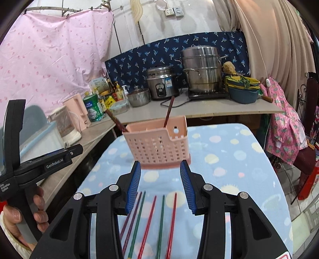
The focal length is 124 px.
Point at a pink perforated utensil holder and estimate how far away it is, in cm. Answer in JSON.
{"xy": [159, 145], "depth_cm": 35.4}
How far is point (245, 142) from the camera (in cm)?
39.5
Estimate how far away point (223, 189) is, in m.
0.271
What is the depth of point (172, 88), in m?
0.909
